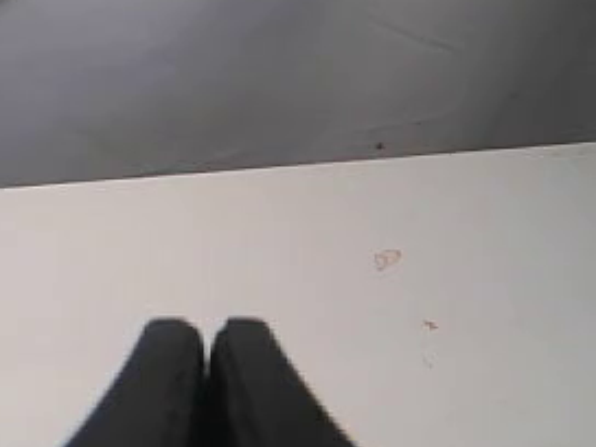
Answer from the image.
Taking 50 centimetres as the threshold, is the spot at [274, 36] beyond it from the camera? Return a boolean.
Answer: true
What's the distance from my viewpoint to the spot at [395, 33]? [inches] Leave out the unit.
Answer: 34.5
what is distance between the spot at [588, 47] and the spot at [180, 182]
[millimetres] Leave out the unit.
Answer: 369
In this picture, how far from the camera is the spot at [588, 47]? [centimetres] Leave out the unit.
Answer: 88.2
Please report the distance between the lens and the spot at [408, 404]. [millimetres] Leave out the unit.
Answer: 490
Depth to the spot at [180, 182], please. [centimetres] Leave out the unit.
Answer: 71.2
